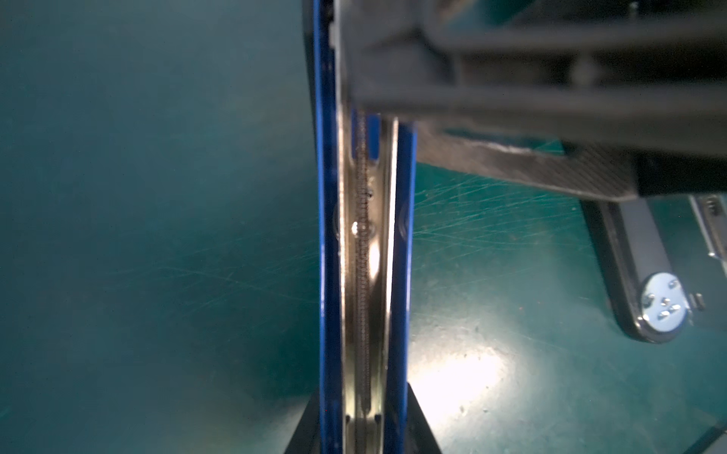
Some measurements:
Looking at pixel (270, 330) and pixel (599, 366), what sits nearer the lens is pixel (270, 330).
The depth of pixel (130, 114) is 0.105 m.
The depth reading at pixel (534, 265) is 0.129 m.
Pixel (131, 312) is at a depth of 0.104 m.
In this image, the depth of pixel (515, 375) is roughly 0.127 m.
